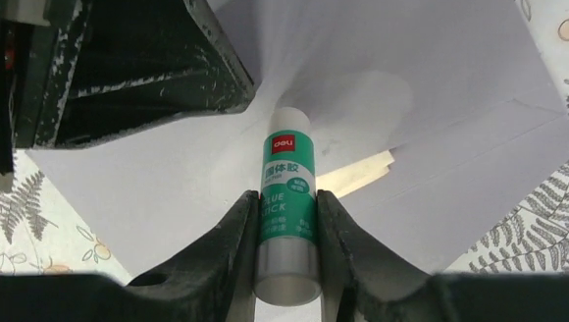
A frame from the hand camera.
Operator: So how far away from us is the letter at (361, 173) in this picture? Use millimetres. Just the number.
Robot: 190
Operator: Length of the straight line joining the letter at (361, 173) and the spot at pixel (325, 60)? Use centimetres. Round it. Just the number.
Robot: 5
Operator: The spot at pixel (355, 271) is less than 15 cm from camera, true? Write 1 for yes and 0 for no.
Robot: 1
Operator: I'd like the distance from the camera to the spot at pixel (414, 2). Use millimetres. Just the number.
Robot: 159
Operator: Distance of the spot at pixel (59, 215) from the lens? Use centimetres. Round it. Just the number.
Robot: 23
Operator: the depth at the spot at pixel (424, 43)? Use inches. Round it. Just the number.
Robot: 6
